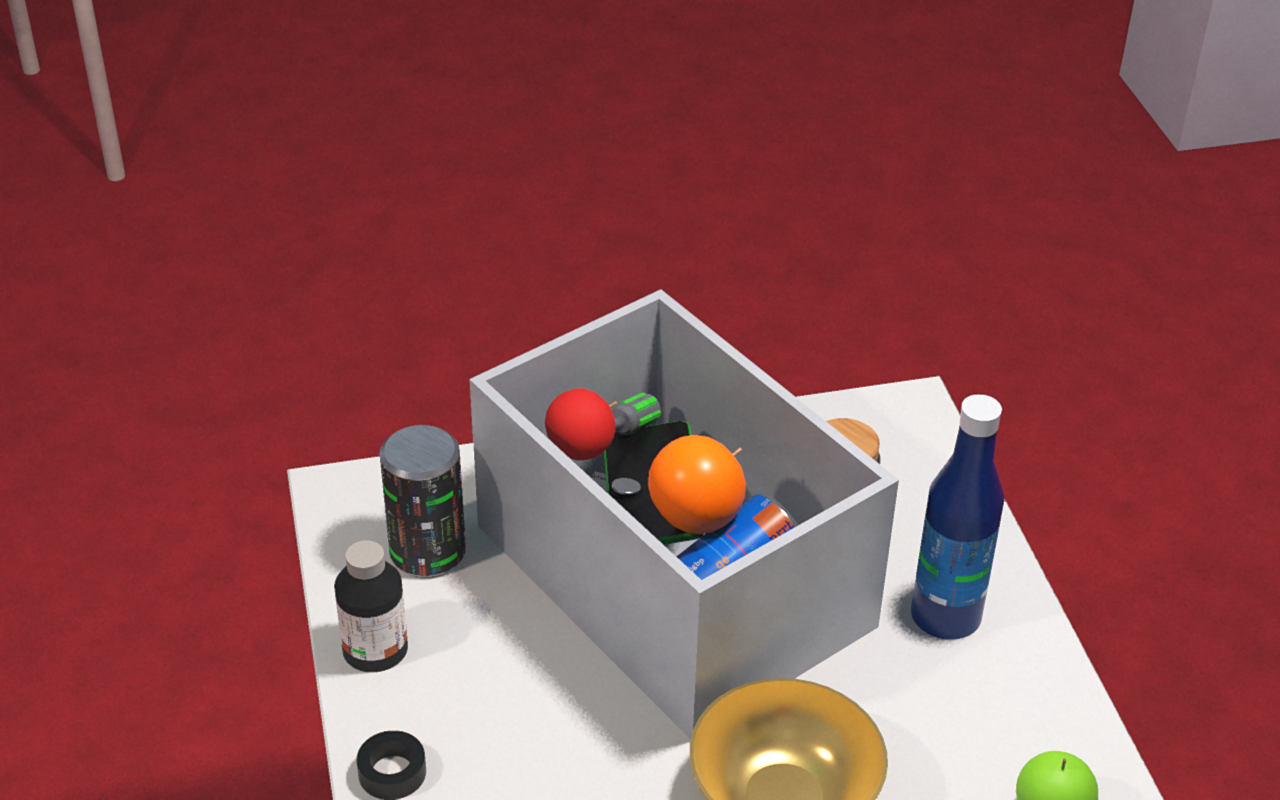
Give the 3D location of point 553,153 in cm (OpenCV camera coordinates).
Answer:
(-14.3, -40.8, 324.9)

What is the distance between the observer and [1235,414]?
278.2cm

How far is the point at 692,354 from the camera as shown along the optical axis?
168.9 cm

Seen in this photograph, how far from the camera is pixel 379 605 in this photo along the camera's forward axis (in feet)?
5.082

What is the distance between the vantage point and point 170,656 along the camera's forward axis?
2415mm

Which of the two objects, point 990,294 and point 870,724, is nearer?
point 870,724

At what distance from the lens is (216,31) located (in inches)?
138.80

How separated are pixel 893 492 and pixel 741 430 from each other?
18.4 cm

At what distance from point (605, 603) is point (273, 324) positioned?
145.0 cm

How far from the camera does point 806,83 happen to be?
134.73 inches

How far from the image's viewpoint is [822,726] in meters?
1.532

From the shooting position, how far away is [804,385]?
9.238ft

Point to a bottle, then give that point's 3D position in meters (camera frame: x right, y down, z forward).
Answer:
(370, 609), at (-0.212, 0.165, 1.548)

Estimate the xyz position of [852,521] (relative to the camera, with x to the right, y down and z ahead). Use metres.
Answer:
(0.164, 0.094, 1.520)

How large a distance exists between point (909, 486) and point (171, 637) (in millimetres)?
1083

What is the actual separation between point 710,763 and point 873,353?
4.724 feet

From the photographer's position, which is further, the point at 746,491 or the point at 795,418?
the point at 746,491
